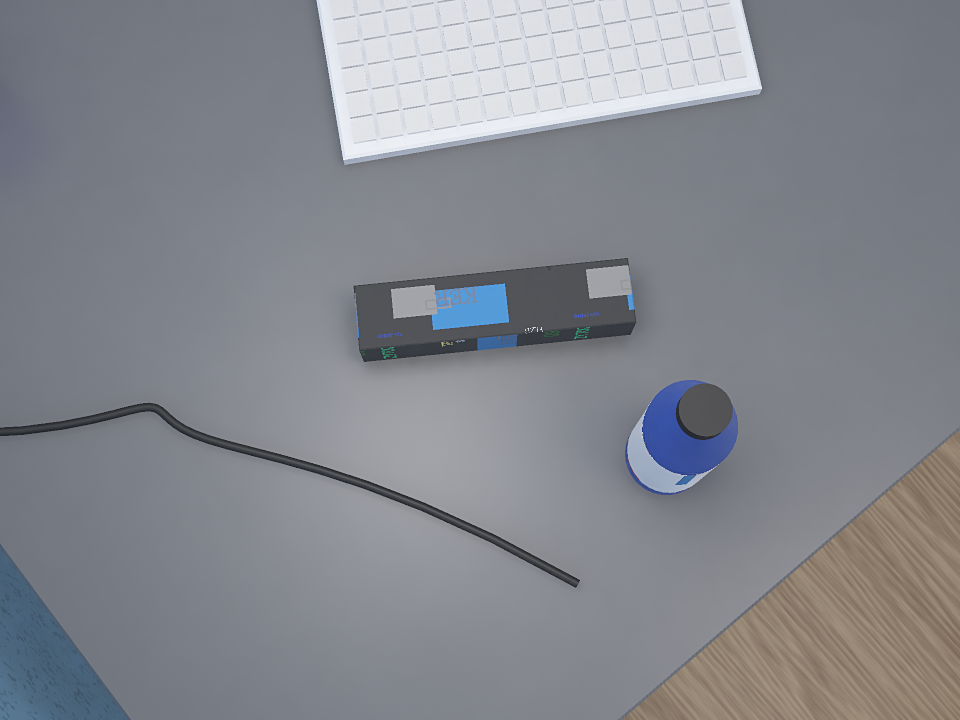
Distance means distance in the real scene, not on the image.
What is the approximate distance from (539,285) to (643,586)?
8.37 inches

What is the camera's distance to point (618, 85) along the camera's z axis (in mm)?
993

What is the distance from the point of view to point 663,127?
1005 millimetres

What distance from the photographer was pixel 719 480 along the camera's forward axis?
95.2cm

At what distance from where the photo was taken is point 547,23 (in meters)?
1.006

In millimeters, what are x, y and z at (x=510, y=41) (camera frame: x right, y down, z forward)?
(22, -227, 1003)

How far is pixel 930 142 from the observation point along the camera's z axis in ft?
3.286

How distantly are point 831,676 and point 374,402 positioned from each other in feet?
3.615

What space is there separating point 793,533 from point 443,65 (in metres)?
0.406

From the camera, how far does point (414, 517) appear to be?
947 millimetres

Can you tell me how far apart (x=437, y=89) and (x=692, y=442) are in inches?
13.39

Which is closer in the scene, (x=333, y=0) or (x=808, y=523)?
(x=808, y=523)

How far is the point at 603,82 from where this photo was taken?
39.12 inches

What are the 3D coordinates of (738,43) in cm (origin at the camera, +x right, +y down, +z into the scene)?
(18.4, -22.5, 99.9)

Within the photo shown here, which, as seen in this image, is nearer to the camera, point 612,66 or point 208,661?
point 208,661

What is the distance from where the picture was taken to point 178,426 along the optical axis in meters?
0.955
